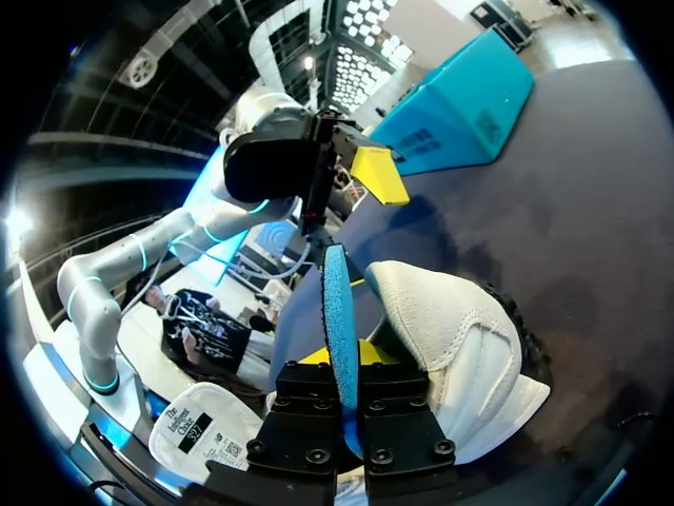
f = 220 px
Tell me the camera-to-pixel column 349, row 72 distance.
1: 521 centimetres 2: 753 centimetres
1
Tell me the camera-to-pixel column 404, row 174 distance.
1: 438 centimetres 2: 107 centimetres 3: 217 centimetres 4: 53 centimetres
4
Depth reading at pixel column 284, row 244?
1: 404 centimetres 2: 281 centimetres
2
